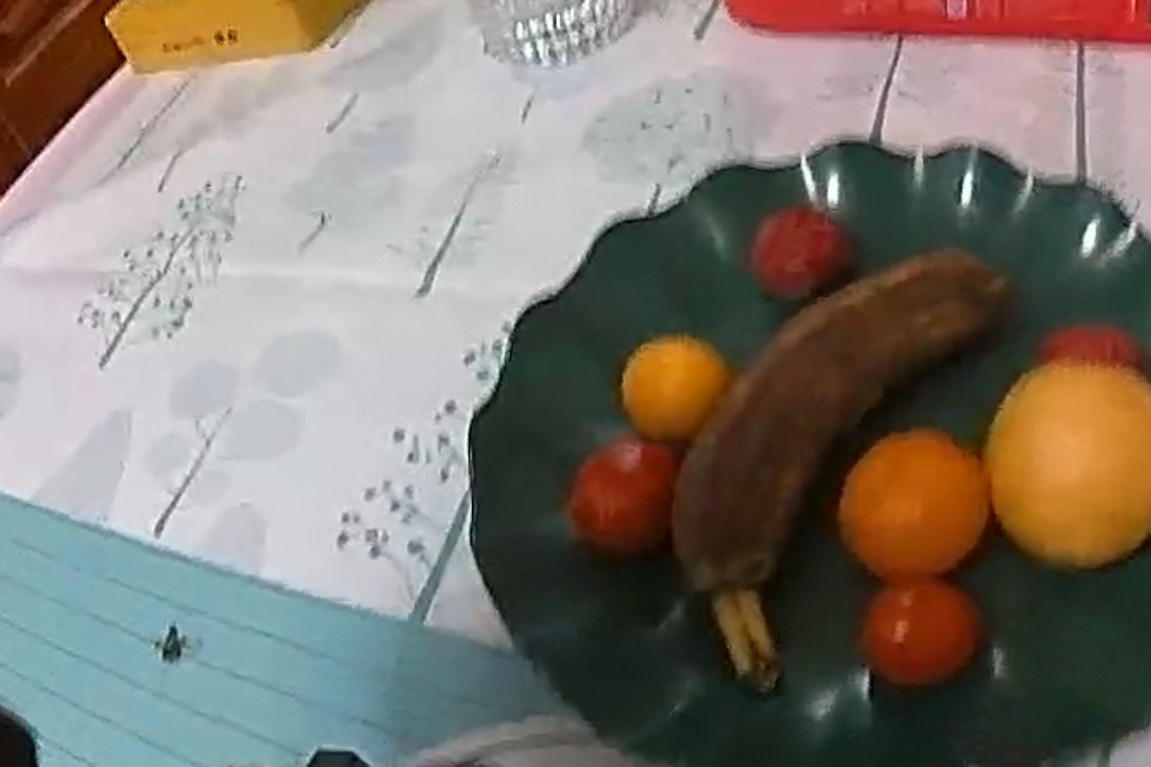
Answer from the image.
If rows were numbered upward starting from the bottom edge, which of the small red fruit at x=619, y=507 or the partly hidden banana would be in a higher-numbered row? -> the partly hidden banana
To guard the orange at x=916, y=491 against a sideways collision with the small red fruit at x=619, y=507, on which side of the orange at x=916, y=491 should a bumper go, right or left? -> left
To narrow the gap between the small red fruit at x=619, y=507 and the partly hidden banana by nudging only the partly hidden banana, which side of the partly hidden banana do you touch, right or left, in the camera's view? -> right
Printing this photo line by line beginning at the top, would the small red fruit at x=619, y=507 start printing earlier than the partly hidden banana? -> no
